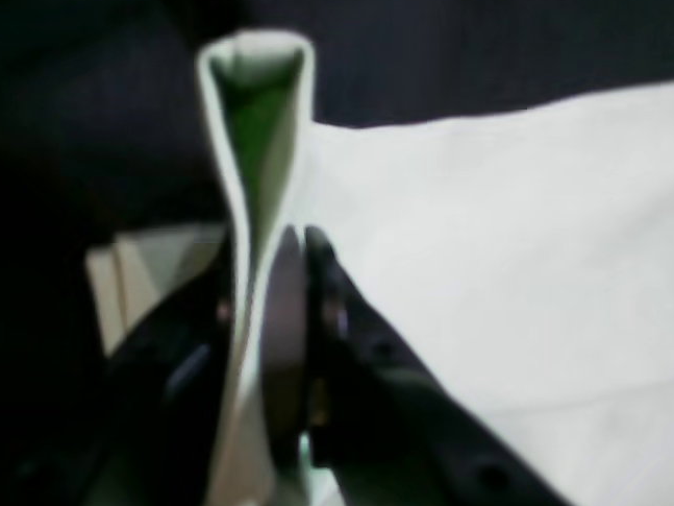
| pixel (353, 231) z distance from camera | 138 mm |
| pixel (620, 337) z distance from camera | 159 mm |
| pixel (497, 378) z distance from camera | 151 mm |
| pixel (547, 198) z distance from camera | 159 mm |
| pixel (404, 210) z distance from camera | 141 mm |
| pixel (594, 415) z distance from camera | 160 mm |
